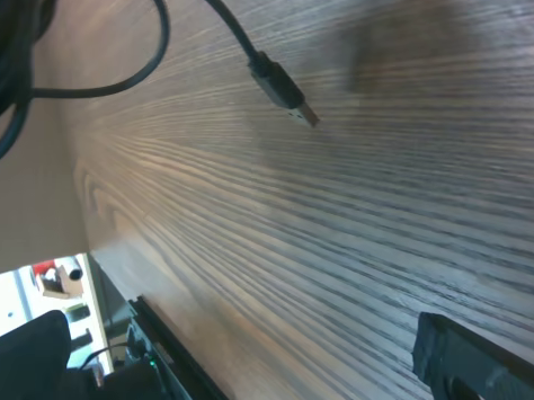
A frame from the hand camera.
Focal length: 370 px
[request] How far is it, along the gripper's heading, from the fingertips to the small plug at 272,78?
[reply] 77 mm.
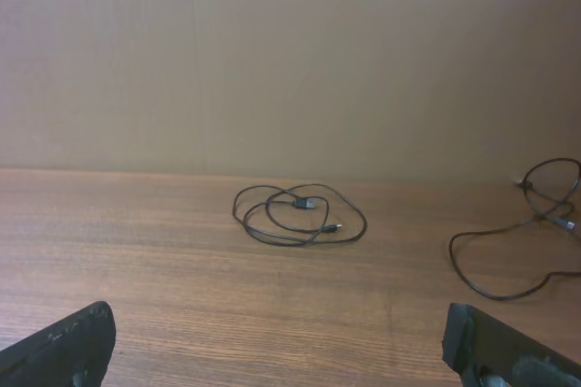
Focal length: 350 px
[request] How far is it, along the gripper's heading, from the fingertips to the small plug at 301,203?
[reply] 416 mm.
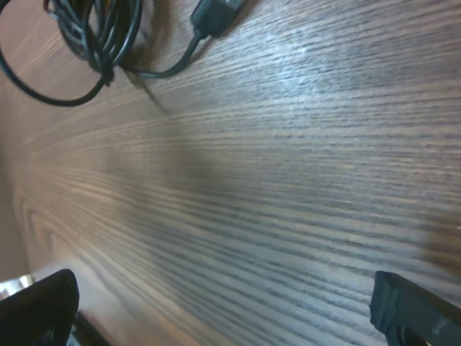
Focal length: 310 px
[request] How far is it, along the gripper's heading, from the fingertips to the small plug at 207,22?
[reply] 86 mm.
